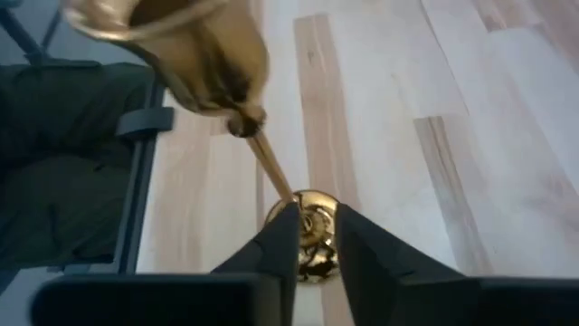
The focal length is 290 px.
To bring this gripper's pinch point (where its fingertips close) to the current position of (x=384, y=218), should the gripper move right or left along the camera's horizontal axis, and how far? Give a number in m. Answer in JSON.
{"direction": "right", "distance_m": 0.058}

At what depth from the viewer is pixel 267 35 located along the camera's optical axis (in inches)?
12.53

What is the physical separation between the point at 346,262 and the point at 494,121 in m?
0.211

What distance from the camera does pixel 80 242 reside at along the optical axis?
0.491 metres

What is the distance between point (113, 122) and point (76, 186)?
15.7cm

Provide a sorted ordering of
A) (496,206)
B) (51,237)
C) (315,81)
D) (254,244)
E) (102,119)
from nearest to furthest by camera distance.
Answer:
(254,244), (496,206), (315,81), (51,237), (102,119)

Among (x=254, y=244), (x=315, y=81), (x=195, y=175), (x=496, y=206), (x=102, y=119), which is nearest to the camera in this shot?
(x=254, y=244)

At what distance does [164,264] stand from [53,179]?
0.439 meters

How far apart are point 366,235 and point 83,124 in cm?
68.3

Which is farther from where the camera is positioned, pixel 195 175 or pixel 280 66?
pixel 280 66

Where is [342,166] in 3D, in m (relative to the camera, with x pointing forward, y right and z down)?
(0.235, 0.042, 0.001)

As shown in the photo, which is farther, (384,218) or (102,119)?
(102,119)

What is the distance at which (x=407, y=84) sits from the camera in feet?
0.846

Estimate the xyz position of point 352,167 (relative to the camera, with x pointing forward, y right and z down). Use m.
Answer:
(0.233, 0.049, 0.003)

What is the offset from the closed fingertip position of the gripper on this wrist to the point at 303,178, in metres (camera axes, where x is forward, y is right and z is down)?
(0.128, 0.000, -0.007)

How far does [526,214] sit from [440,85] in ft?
0.393

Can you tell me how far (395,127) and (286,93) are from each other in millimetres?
104

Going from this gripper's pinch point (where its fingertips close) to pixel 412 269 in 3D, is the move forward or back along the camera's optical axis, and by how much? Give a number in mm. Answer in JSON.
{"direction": "back", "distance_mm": 50}

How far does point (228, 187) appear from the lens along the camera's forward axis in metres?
0.245

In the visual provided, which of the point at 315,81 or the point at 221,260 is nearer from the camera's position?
the point at 221,260

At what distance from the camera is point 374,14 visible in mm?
303

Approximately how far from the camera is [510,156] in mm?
214

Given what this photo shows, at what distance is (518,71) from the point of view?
0.801 ft

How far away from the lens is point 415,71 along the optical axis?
263mm

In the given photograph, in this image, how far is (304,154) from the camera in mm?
246

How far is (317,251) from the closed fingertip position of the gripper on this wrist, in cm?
9.4

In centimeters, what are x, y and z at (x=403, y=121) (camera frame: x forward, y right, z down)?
(24.3, 9.4, -3.6)
